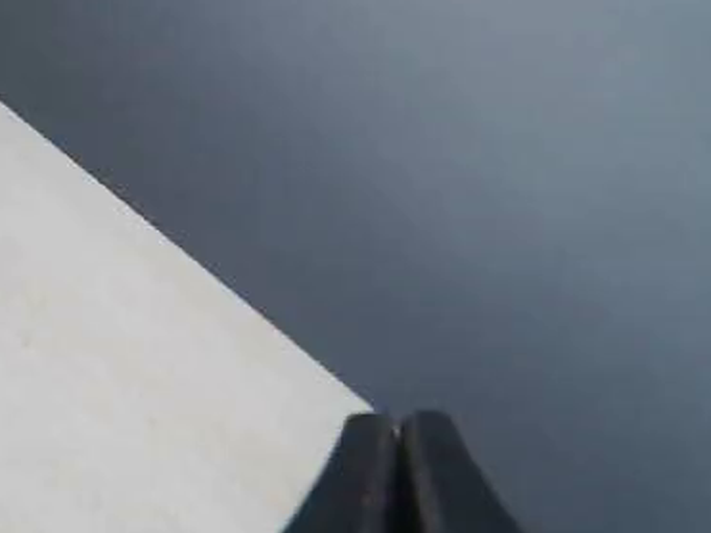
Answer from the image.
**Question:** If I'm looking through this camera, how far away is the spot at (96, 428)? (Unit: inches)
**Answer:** 19.5 in.

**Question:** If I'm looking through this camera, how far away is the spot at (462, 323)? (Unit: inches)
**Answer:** 44.9 in.

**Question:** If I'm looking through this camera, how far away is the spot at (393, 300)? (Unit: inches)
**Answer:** 44.3 in.

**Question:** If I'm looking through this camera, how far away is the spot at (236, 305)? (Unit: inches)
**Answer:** 29.0 in.

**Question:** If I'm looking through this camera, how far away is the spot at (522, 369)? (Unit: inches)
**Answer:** 46.0 in.

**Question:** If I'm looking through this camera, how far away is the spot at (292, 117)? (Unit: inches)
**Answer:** 40.6 in.

